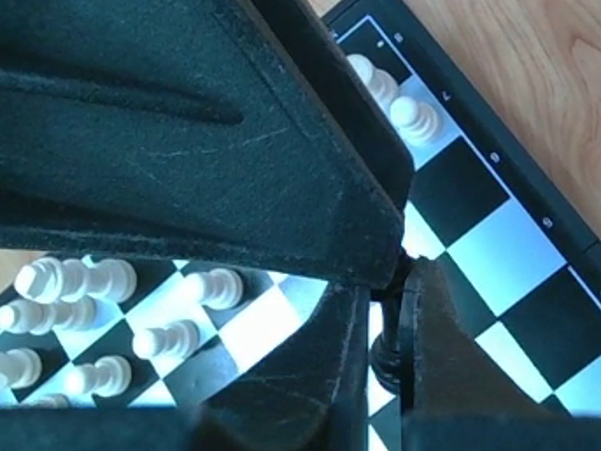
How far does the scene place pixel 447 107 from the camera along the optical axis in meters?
0.287

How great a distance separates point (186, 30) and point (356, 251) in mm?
44

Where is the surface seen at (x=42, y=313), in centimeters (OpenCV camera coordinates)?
(-9.9, 3.4, 31.9)

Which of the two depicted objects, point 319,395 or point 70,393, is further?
point 70,393

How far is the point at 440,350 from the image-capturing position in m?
0.096

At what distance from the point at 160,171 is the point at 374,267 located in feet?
0.124

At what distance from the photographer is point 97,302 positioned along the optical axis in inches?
13.44

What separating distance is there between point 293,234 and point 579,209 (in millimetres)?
189

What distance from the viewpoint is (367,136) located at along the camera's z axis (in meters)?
0.139

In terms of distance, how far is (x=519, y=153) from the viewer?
0.276 meters

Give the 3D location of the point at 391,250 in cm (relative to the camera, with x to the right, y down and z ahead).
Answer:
(1.6, 0.4, 12.9)

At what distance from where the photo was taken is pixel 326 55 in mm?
137

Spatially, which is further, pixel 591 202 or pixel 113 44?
pixel 591 202

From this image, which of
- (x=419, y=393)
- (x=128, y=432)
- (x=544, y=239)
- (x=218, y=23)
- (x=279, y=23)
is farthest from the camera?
(x=544, y=239)

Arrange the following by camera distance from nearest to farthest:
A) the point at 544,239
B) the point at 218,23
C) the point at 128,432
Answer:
the point at 128,432, the point at 218,23, the point at 544,239

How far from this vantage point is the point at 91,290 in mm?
322

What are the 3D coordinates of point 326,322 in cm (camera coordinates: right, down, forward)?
(0.4, 1.4, 11.0)

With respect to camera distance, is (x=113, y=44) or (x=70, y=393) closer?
(x=113, y=44)

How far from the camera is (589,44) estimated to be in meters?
0.282

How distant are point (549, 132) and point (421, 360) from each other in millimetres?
217

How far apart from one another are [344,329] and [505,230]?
0.184m

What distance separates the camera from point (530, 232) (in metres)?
0.270

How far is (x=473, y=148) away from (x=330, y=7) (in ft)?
0.317
